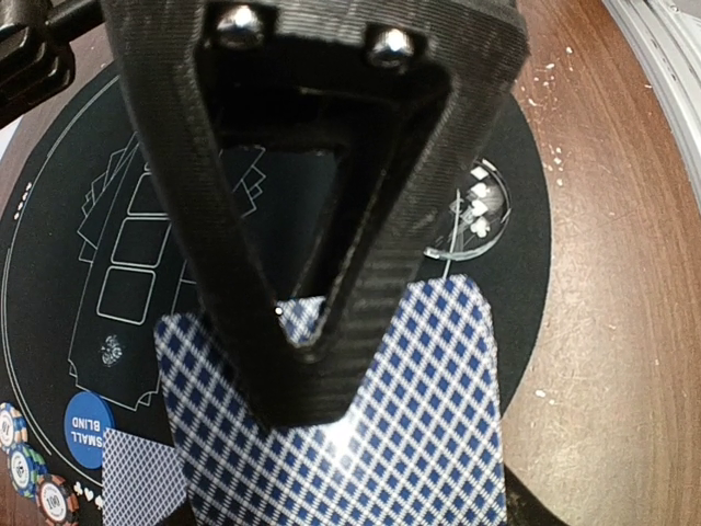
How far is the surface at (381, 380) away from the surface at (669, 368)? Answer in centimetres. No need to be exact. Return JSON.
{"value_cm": 18}
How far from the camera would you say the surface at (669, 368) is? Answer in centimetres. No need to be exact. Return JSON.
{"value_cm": 14}
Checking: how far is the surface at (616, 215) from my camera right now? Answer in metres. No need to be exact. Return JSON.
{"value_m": 0.17}
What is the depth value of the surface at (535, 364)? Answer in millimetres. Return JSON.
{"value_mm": 155}
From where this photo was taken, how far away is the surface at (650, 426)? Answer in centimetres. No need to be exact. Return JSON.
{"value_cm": 13}
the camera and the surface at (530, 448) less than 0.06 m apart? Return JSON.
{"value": false}
